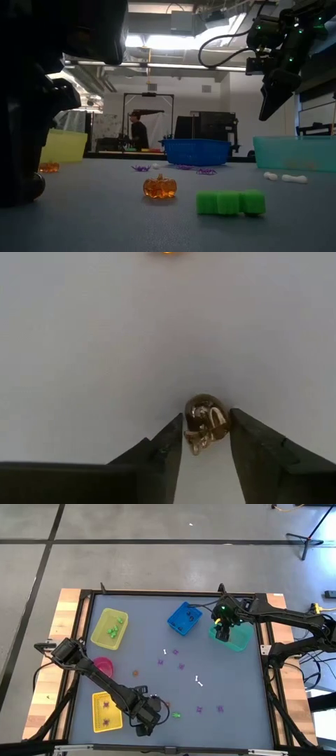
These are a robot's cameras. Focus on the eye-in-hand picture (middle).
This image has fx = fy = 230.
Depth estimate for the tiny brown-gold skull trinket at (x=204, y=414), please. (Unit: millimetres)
About 94 mm from the camera.
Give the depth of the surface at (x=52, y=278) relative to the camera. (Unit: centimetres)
Estimated at 10.0 cm.
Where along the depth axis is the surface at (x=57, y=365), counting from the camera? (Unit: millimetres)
It's about 104 mm away.
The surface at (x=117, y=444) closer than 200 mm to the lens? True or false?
True.
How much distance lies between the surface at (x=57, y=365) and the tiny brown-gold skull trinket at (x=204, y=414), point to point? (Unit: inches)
Roughly 2.7 in in a straight line.
